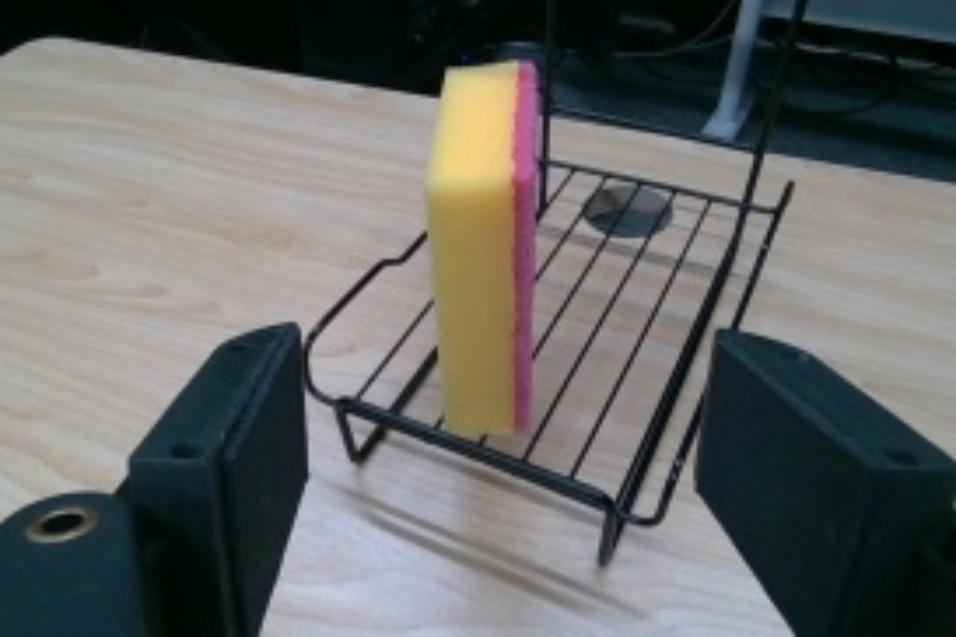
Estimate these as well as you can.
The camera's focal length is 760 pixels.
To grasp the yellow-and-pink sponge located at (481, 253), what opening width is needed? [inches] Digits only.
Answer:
1.2
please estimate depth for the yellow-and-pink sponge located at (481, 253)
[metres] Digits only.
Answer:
0.217
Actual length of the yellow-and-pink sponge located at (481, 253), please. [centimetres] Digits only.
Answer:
12.4
